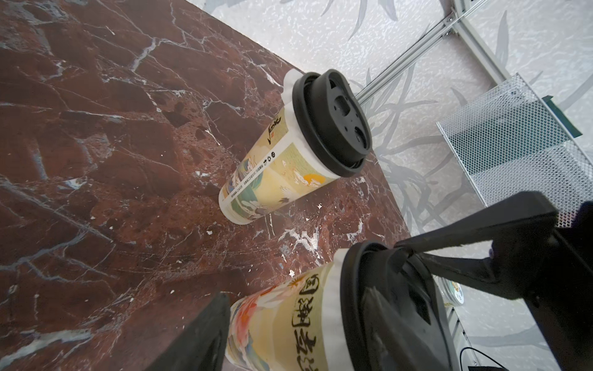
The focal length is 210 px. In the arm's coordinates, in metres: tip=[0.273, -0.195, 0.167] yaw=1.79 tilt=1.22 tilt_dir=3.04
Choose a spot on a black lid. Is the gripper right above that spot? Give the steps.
Black lid: pixel (328, 111)
Going straight down, the gripper lands at: (183, 325)
Error right in the picture ≈ 0.005 m
Error up in the picture ≈ 0.108 m
Picture right, in the arm's axes = (cos(yaw), sin(yaw)) = (cos(1.79), sin(1.79)) = (-0.217, 0.976)
Picture up, in the arm's axes = (-sin(yaw), cos(yaw)) = (-0.976, -0.217)
Move = error right · picture right + error up · picture up = 0.005 · (-0.217, 0.976) + 0.108 · (-0.976, -0.217) = (-0.106, -0.019) m
New position = tip + move = (0.273, -0.195) + (-0.106, -0.019) = (0.167, -0.214) m
Distance to move = √((-0.106)² + (-0.019)²) = 0.108 m
Lined up (within 0.02 m)? 0.108 ≥ 0.02, so no
